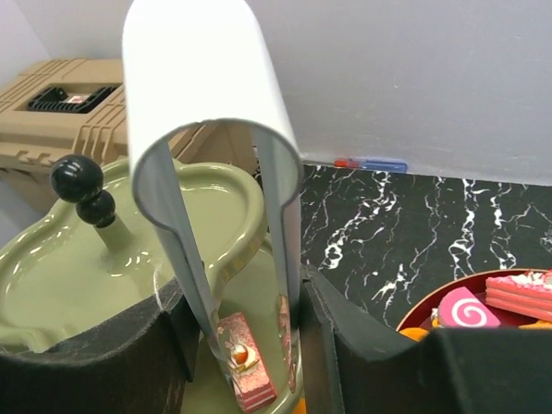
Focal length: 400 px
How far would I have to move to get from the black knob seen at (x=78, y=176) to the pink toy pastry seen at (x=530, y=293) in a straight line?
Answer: 16.7 inches.
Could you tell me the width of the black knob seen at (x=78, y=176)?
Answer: 0.9 inches.
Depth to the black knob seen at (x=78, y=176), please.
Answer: 8.9 inches.
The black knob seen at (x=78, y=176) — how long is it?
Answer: 1.8 inches.
